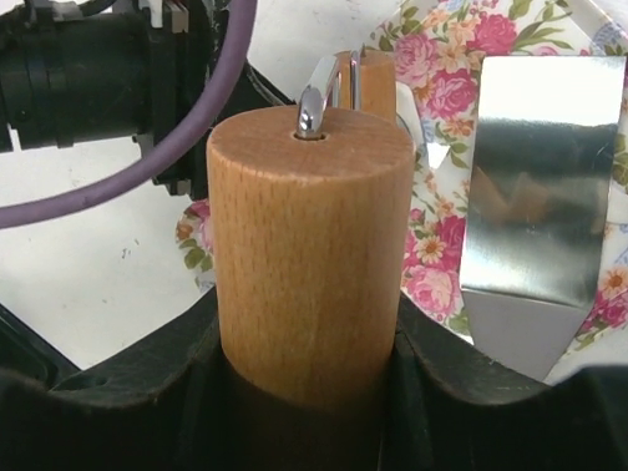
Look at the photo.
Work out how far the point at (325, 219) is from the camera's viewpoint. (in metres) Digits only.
0.069
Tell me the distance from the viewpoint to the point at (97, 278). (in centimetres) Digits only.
45.0
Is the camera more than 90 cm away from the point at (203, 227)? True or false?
False
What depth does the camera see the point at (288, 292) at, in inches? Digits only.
2.9
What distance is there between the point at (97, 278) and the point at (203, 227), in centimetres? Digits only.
11.9
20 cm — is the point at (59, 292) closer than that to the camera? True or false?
False
